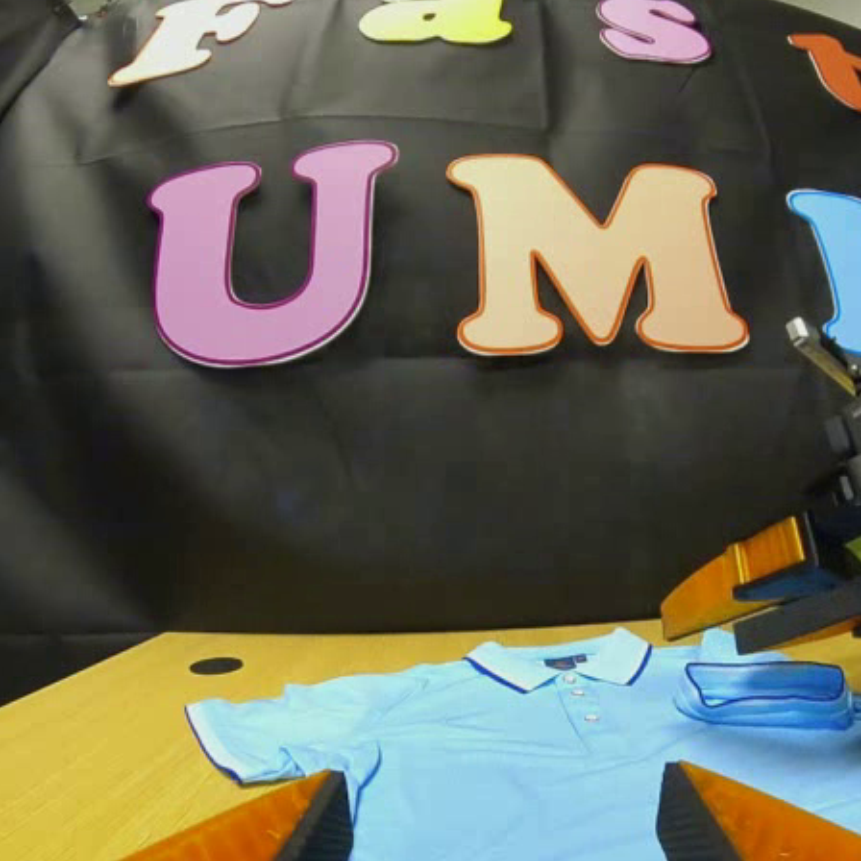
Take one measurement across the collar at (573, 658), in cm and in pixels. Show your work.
Actual size ≈ 14.5 cm
Edge pixels: (474, 665), (650, 654)
Size in pixels = √((650 − 474)² + (665 − 654)²) = 176 px
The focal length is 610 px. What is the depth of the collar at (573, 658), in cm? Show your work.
Depth = focal length × actual size / size in pixels = 610 × 14.5 / 176 = 50.3 cm
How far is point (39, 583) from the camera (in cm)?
60.7
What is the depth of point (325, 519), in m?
0.64
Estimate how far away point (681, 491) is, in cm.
65.6
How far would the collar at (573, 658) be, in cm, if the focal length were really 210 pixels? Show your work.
Depth = focal length × actual size / size in pixels = 210 × 14.5 / 176 = 17.3 cm
